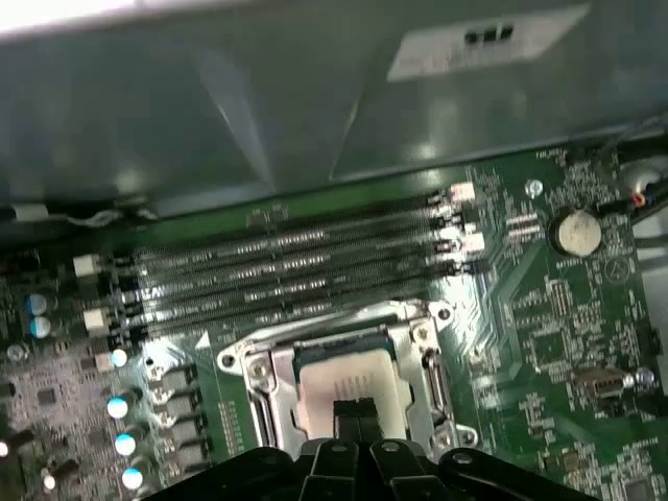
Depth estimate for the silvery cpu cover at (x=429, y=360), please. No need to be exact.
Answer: The camera sees the silvery cpu cover at (x=429, y=360) at a depth of 0.17 m.
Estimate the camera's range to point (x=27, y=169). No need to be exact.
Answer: The camera depth at point (x=27, y=169) is 0.10 m.
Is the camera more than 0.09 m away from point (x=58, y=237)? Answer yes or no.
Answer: Yes.
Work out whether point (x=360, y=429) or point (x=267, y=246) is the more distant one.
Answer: Between point (x=360, y=429) and point (x=267, y=246), the more distant from the lens is point (x=267, y=246).
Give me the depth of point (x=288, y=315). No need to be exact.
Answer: The camera depth at point (x=288, y=315) is 0.17 m.
